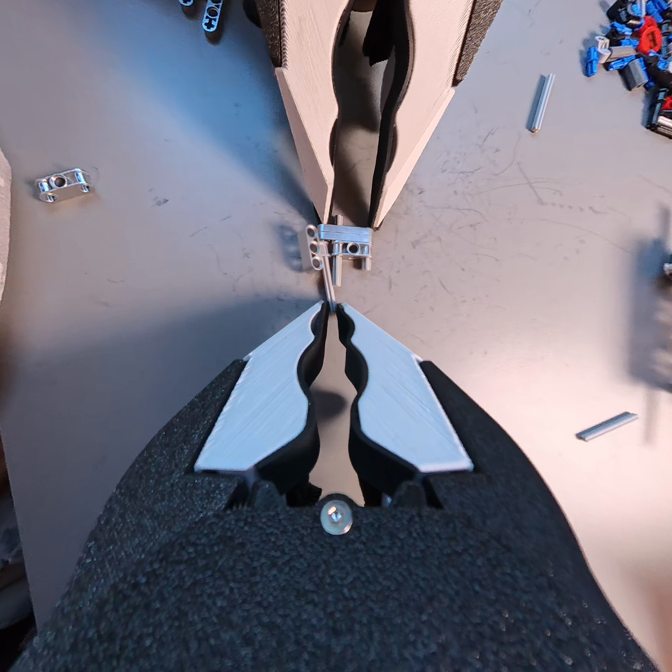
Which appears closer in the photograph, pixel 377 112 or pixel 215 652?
pixel 215 652

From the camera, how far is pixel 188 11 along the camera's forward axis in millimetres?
154

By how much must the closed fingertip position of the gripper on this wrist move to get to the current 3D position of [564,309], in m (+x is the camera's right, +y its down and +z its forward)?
(0.141, -0.002, 0.022)

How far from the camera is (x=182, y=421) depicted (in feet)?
0.244

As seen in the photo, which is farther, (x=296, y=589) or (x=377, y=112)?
(x=377, y=112)

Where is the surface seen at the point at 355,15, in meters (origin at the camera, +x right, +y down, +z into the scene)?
(0.011, -0.191, 0.168)

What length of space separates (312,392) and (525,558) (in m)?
0.112

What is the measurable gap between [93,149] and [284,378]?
0.532 ft

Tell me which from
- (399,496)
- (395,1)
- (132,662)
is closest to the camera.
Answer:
(132,662)

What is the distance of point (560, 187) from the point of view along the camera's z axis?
0.587 feet

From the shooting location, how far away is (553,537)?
2.07 inches

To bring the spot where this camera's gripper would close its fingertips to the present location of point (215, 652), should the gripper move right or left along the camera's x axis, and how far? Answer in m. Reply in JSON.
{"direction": "left", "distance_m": 0.016}

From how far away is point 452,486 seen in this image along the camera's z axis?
6.1 centimetres

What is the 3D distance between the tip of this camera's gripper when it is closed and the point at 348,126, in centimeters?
10.8

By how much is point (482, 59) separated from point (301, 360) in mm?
225

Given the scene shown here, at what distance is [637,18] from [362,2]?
199 millimetres

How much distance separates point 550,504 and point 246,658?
0.060m

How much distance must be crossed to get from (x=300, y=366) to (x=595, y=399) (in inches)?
7.51

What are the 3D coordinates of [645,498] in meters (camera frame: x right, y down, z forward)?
(0.190, 0.100, 0.173)

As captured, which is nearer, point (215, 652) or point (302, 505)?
point (215, 652)

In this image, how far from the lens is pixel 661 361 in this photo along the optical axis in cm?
18.1

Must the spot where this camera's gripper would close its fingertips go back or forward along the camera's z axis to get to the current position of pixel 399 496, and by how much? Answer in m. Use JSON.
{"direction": "back", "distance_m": 0.095}

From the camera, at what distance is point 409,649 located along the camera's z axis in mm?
38

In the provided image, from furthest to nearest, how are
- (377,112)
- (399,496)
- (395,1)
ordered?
(377,112) > (395,1) > (399,496)

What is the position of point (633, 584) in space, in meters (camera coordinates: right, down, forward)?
(0.177, 0.148, 0.168)

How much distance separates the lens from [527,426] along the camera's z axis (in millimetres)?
166

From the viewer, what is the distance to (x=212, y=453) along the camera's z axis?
6.7 cm
